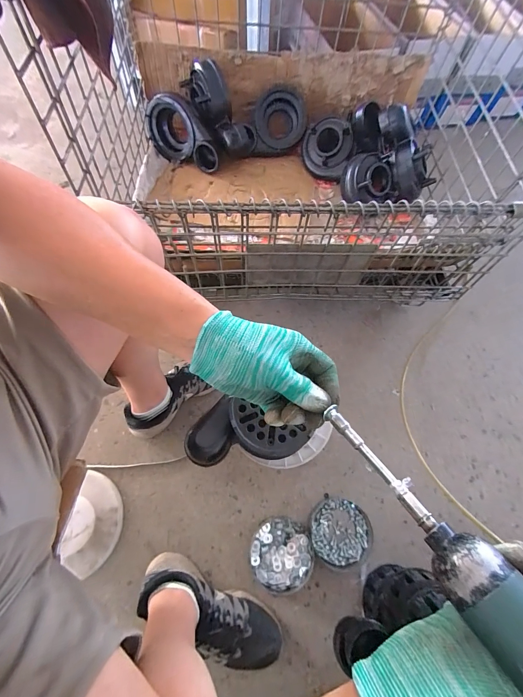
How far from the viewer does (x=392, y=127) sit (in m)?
0.68

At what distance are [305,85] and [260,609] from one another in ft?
4.08

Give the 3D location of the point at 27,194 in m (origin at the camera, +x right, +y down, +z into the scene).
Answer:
(-0.193, -0.126, 0.239)

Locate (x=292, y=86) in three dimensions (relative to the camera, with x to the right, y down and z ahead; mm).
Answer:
(82, -699, 770)

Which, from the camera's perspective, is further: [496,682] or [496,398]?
[496,398]

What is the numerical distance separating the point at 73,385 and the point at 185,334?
213 mm

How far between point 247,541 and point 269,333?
0.57 m

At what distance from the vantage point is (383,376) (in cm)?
77.8

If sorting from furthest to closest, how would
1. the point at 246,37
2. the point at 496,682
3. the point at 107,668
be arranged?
1. the point at 246,37
2. the point at 107,668
3. the point at 496,682

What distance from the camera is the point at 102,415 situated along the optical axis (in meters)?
0.72

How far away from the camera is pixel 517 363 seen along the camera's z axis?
2.609ft

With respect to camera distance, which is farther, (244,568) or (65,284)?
(244,568)

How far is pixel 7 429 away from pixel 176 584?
0.42 meters

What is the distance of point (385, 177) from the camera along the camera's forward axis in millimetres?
732

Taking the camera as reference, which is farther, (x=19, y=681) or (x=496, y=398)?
(x=496, y=398)

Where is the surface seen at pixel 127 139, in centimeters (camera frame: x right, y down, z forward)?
(-29.5, -46.0, 63.8)

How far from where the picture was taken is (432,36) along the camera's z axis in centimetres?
69.4

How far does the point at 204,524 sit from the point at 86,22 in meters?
0.81

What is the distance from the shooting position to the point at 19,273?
0.842 ft

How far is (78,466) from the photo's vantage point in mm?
485

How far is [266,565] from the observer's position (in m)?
0.60

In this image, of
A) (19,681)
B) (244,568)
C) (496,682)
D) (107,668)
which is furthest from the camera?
(244,568)

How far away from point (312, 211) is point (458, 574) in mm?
457
